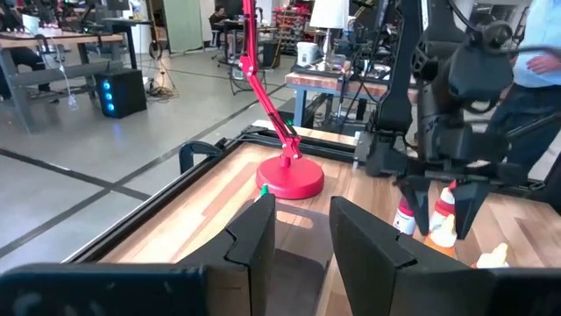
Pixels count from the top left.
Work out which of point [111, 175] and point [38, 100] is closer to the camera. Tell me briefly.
Closer: point [111, 175]
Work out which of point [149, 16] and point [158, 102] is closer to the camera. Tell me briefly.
Closer: point [158, 102]
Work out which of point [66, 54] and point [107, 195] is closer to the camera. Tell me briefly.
Closer: point [107, 195]
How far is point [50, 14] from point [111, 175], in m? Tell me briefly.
Around 2.3m.
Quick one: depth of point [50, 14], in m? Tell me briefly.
Approximately 3.1m.
